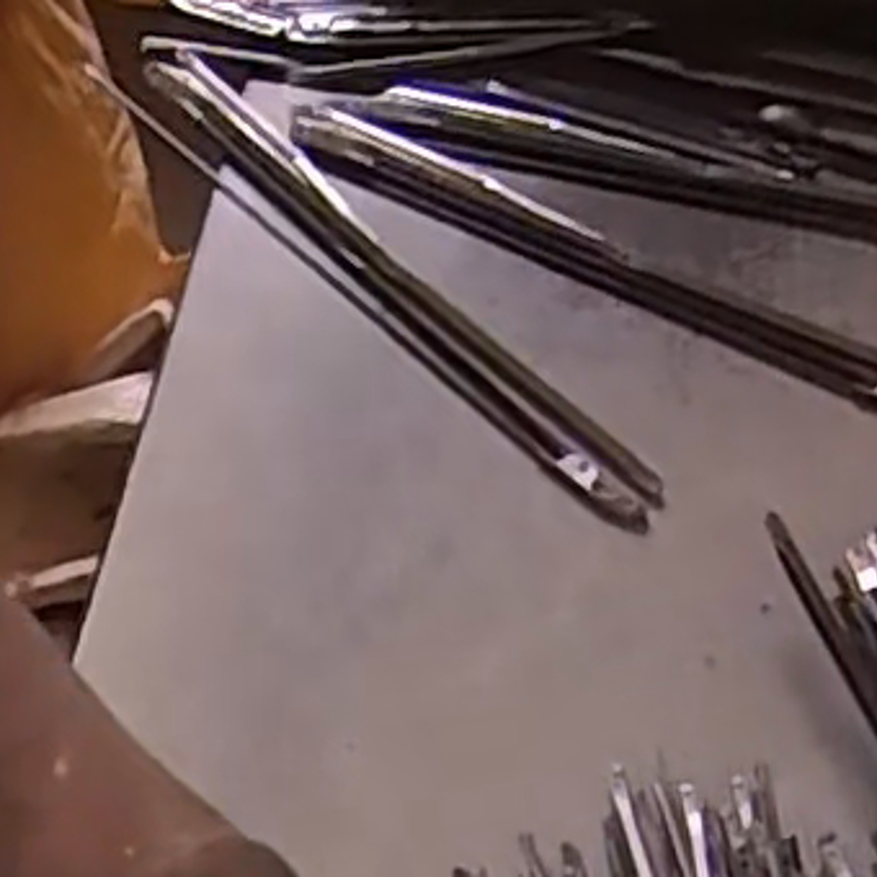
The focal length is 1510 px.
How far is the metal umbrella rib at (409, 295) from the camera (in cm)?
38.4
